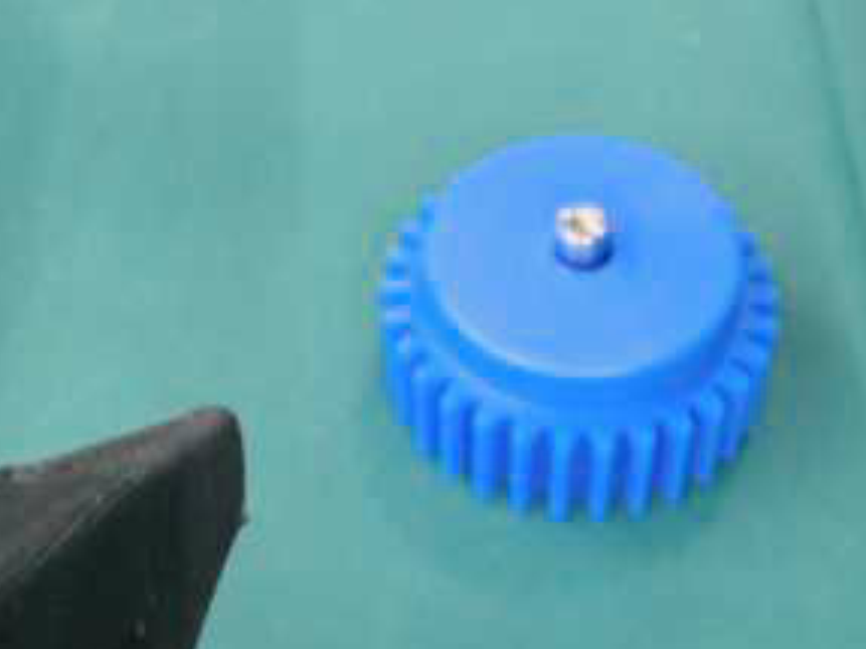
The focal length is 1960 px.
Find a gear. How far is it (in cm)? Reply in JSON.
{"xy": [580, 300], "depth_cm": 42.5}
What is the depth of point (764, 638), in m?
0.418
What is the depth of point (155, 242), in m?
0.474
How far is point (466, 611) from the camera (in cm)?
41.9
